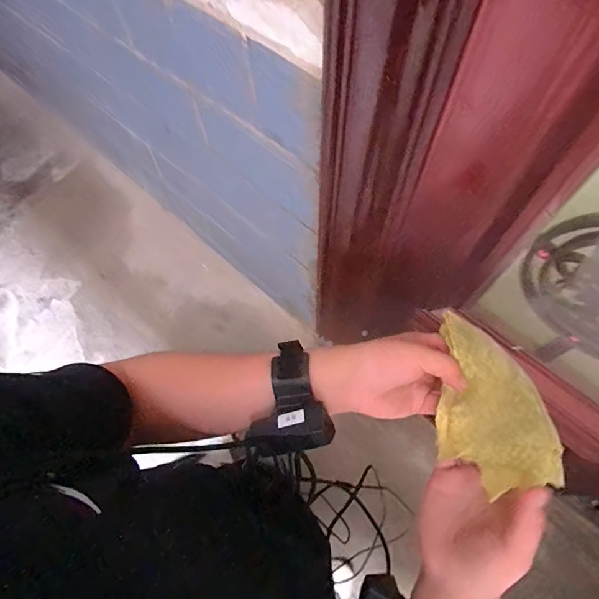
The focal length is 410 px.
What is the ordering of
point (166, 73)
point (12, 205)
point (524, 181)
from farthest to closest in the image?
point (12, 205) → point (166, 73) → point (524, 181)

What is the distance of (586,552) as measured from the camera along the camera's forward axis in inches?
55.78

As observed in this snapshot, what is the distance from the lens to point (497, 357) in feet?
1.284

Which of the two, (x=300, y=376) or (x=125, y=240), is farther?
(x=125, y=240)

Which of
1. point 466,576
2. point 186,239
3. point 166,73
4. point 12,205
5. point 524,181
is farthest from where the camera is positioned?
point 12,205

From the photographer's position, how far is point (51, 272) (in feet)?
6.605

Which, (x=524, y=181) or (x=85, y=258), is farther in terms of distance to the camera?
(x=85, y=258)

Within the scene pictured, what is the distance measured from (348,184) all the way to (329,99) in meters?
0.171

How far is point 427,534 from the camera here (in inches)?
14.04

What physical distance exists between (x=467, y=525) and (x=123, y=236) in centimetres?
202.1

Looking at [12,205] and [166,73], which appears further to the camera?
[12,205]

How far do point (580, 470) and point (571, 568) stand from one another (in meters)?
0.827

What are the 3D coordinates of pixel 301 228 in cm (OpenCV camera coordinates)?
(0.8, -34.6, 201.6)

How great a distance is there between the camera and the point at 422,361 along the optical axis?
36.3cm

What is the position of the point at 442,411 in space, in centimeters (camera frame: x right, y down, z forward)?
(13.1, 10.2, 37.6)

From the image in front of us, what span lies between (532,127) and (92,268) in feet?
6.626

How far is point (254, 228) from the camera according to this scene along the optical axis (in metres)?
2.048

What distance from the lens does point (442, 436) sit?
37.3 centimetres

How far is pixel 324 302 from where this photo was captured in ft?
3.680

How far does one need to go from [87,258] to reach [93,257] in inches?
1.21

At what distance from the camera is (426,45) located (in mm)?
464

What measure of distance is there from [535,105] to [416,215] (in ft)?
0.911

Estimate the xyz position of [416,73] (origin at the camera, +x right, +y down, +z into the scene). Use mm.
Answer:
(142, -275, 499)
